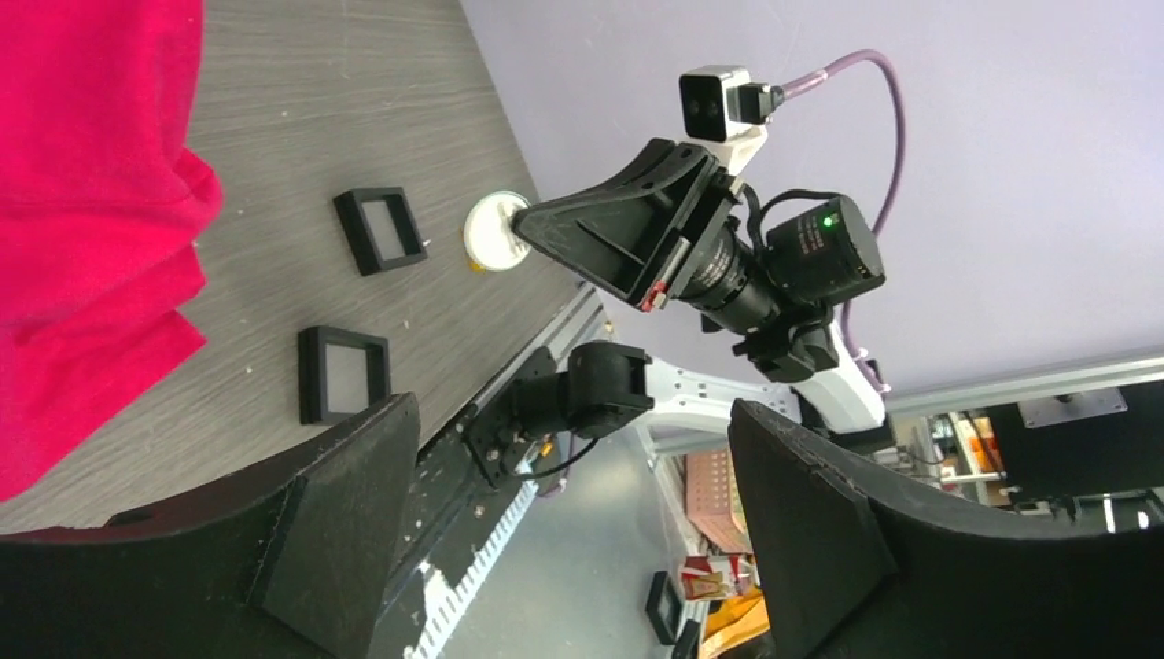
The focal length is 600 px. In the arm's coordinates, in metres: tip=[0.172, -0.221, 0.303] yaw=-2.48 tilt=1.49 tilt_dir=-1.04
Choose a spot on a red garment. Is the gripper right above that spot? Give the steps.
Red garment: pixel (110, 195)
Spot straight below the gripper: (40, 534)
Error right in the image ≈ -0.058 m (measured parallel to the ground, though from here the point appears right of the landing spot)
Error up in the image ≈ 0.125 m
Image right, in the arm's axes = (cos(yaw), sin(yaw)) = (cos(-2.48), sin(-2.48)) = (-0.789, -0.614)
Image up, in the arm's axes = (-sin(yaw), cos(yaw)) = (0.614, -0.789)
Move = error right × image right + error up × image up = -0.058 × (-0.789, -0.614) + 0.125 × (0.614, -0.789) = (0.123, -0.063) m
Goal = tip + move = (0.172, -0.221) + (0.123, -0.063) = (0.295, -0.284) m
Distance to move = √(0.123² + (-0.063)²) = 0.138 m
Lined up (within 0.02 m)? 0.138 ≥ 0.02, so no
